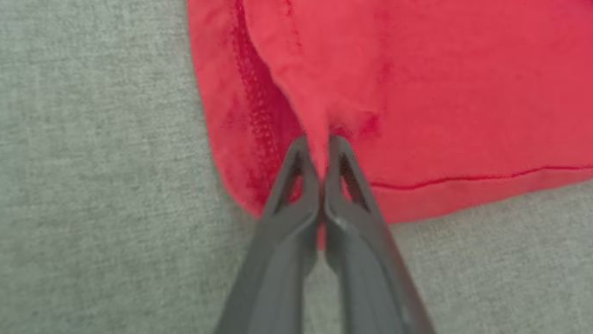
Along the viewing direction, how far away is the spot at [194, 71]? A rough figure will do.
12 cm
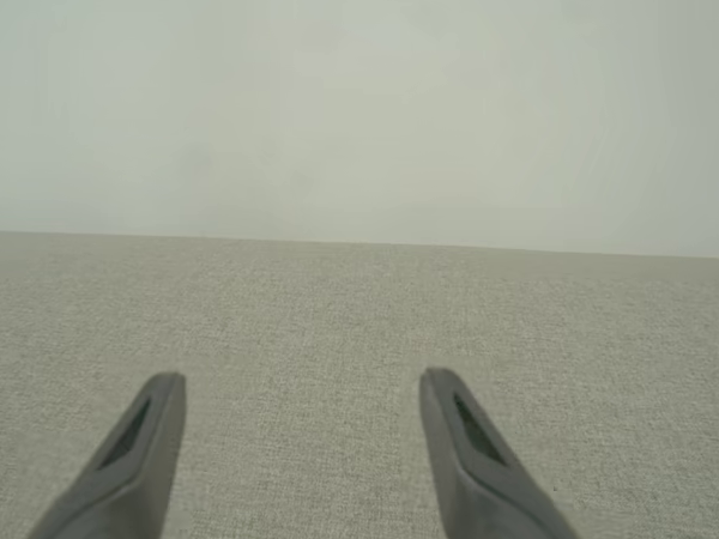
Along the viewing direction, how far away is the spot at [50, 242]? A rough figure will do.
48 cm
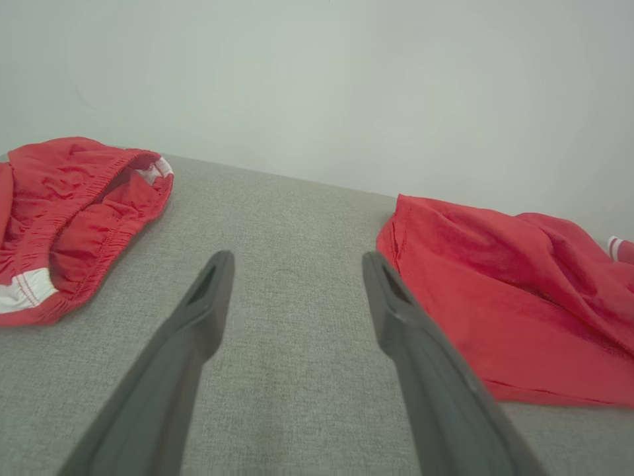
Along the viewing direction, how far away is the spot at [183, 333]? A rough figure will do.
7 cm
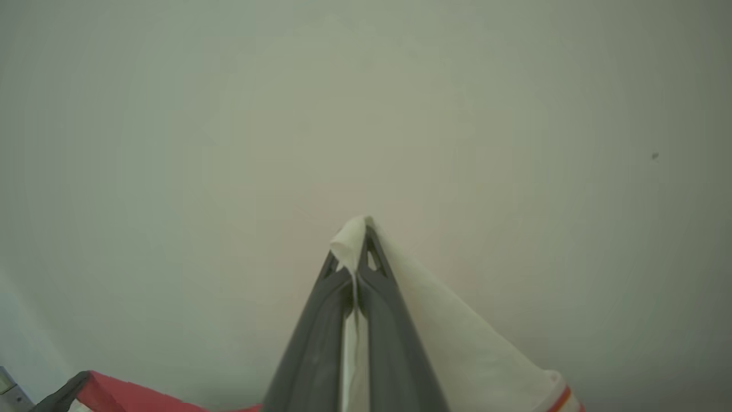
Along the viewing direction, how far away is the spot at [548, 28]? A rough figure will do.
28 cm
